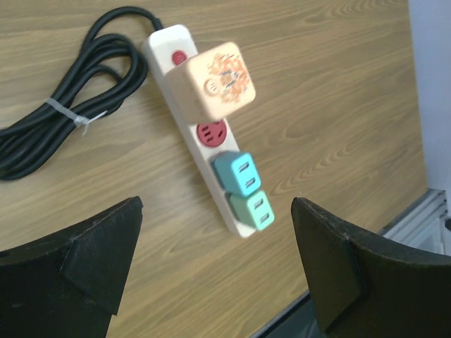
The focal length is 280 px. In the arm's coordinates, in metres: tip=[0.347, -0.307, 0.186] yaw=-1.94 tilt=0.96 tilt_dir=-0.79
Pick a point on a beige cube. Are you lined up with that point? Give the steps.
Beige cube: at (210, 84)
Where the gripper would land if lowered straight down: (142, 181)
Offset right in the image ≈ 0.036 m
Offset up in the image ≈ 0.086 m
Image right, in the arm's axes = (cos(yaw), sin(yaw)) = (cos(-1.94), sin(-1.94)) = (-0.361, -0.933)
Image up, in the arm's axes = (-sin(yaw), cos(yaw)) = (0.933, -0.361)
Move = offset right × image right + offset up × image up = 0.036 × (-0.361, -0.933) + 0.086 × (0.933, -0.361) = (0.067, -0.065) m
New position = tip + move = (0.347, -0.307) + (0.067, -0.065) = (0.414, -0.372) m
Distance to move = √(0.067² + (-0.065)²) = 0.093 m
Lined up (within 0.02 m)? 0.093 ≥ 0.02, so no
